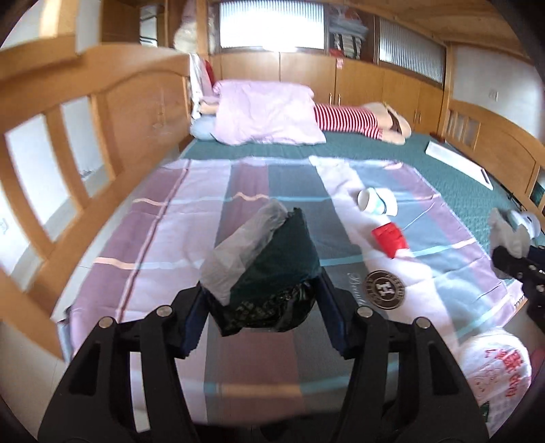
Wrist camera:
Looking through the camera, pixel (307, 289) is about 3.8 inches away.
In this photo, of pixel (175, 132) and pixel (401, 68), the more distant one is pixel (401, 68).
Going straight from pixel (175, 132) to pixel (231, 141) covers 9.8 inches.
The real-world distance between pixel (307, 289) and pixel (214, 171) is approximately 23.5 inches.
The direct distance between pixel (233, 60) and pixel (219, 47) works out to 6.4 inches.
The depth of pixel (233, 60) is 42.1 inches.
